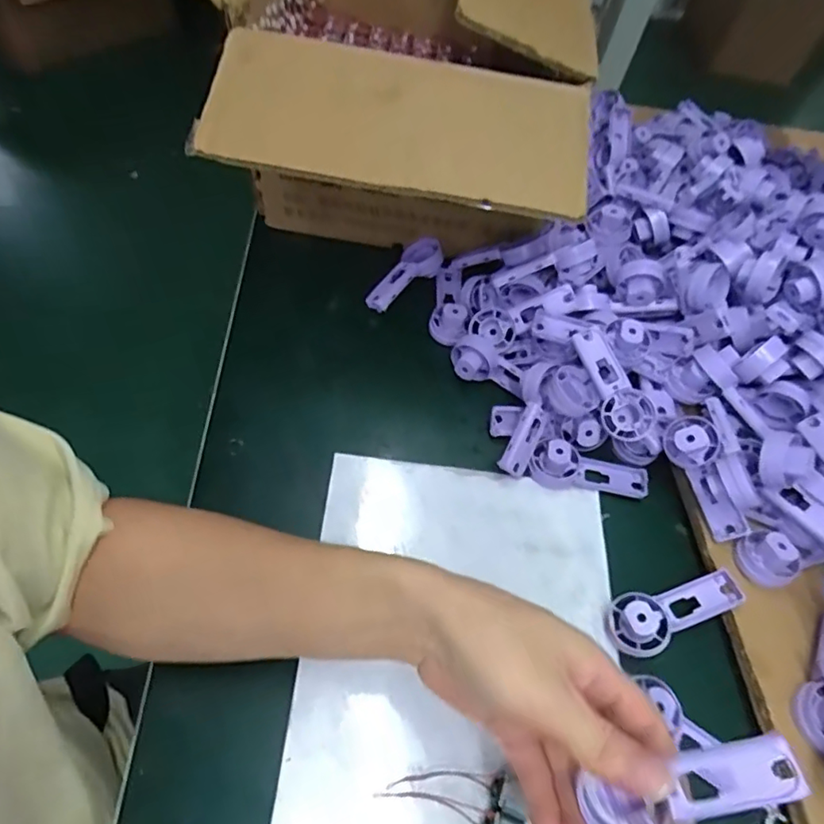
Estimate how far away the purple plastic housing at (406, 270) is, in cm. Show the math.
Opposite edges: (365, 301), (441, 247)
Actual size ≈ 8.7 cm
Apparent size = √((441 - 365)² + (301 - 247)²) = 93 px
Focal length ≈ 570 px
Distance from the camera = focal length · actual size / apparent size = 570 · 8.7 / 93 = 53.3 cm
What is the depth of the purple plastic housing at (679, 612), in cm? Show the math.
Opposite edges: (612, 644), (728, 573)
Actual size ≈ 9.3 cm
Apparent size = √((728 - 612)² + (644 - 573)²) = 136 px
Distance from the camera = focal length · actual size / apparent size = 570 · 9.3 / 136 = 39.0 cm
